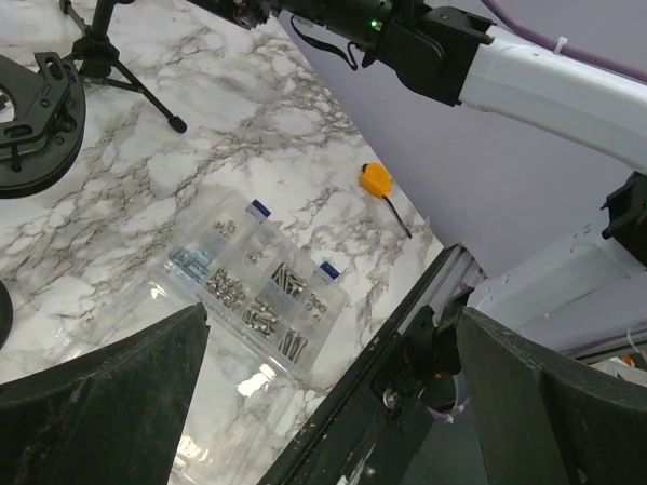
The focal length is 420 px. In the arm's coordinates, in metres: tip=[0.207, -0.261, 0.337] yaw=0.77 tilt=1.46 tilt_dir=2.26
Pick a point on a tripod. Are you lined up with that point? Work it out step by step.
Tripod: pixel (97, 54)
Going straight down, the gripper lands at: (117, 442)
Error right in the image ≈ -0.132 m
Error up in the image ≈ 0.349 m
Image right, in the arm's axes = (cos(yaw), sin(yaw)) = (cos(0.77), sin(0.77)) = (0.718, 0.696)
Image up, in the arm's axes = (-sin(yaw), cos(yaw)) = (-0.696, 0.718)
Move = error right * image right + error up * image up = -0.132 * (0.718, 0.696) + 0.349 * (-0.696, 0.718) = (-0.338, 0.159) m
Goal = tip + move = (0.207, -0.261) + (-0.338, 0.159) = (-0.131, -0.102) m
Length of the move = sqrt((-0.338)^2 + 0.159^2) = 0.374 m
Lined up (within 0.02 m)? 0.374 >= 0.02, so no
